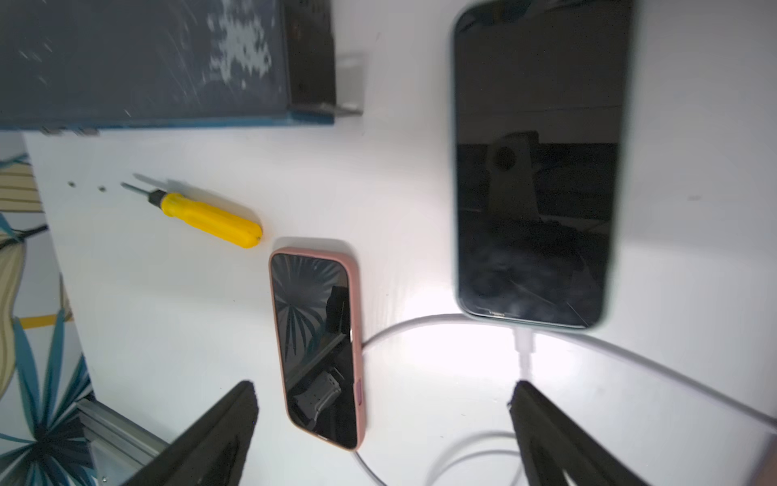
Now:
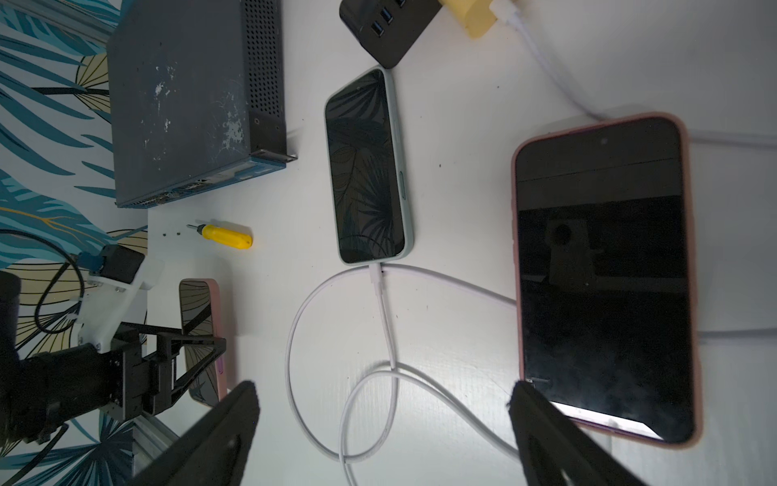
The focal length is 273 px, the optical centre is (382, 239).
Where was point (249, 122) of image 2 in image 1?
[286, 32]
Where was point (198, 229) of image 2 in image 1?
[151, 197]
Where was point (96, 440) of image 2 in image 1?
[31, 440]
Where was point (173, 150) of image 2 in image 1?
[73, 48]
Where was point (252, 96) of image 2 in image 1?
out of view
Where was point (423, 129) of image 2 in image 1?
[673, 122]
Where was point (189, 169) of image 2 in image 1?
[124, 100]
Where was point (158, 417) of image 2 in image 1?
[119, 411]
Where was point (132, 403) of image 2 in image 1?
out of view
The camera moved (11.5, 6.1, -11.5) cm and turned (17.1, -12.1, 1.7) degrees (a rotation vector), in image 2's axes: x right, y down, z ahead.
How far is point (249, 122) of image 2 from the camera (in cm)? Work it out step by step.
Same point in image 1: (286, 32)
Lens distortion: small, but non-square pixels can throw off triangulation
Depth by eye: about 26.9 cm
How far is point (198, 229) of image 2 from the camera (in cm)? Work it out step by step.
Same point in image 1: (151, 197)
Lens distortion: small
With the camera's turn undone = (151, 197) rotated by (-17.1, 12.1, -1.7) degrees = (236, 285)
Parallax in y = 285 - 229 = 56 px
Pixels from centre = 285 - 239 = 46 px
Depth = (focal length * move down - pixels from centre * move ahead) / parallax = (273 * 6.1 - 46 * (-11.5)) / 56 = (1665.3 - (-529)) / 56 = 2194.3 / 56 = 39.2 cm
